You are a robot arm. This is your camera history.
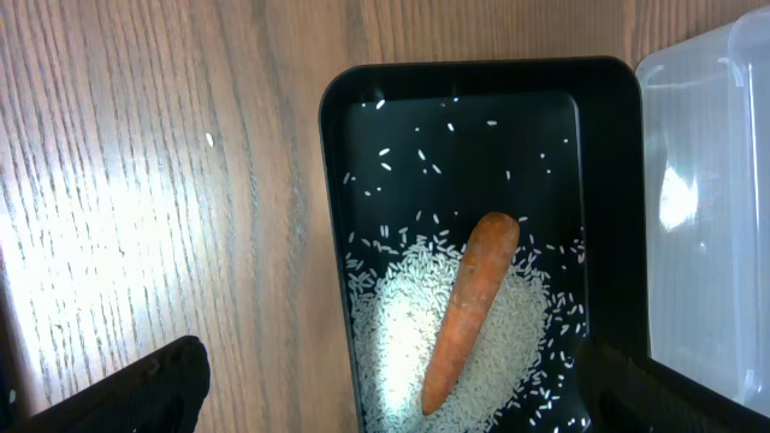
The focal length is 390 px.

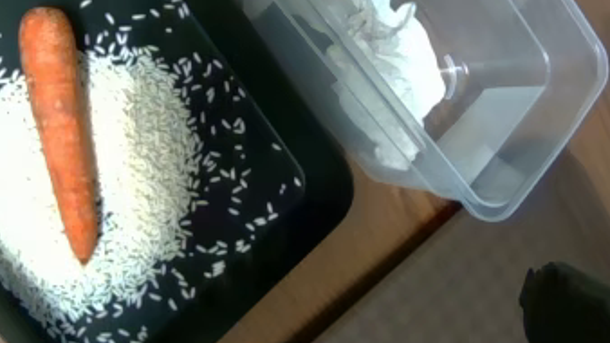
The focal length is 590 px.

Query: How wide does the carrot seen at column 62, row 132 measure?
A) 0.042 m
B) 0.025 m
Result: B)
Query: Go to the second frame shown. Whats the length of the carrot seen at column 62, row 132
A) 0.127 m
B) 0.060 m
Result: A)
